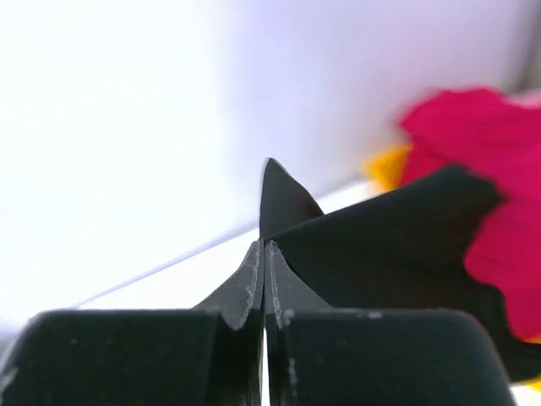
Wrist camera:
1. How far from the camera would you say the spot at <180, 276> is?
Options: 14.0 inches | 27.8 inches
27.8 inches
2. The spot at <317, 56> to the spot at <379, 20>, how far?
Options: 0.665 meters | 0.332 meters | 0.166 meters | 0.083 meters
0.083 meters
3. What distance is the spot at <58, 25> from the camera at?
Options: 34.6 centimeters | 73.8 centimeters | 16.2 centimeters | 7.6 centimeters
34.6 centimeters
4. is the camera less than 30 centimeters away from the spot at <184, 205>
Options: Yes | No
No
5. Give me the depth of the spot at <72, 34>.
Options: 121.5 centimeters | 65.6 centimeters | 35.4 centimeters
35.4 centimeters
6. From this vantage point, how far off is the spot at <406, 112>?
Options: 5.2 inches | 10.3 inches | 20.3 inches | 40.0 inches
20.3 inches
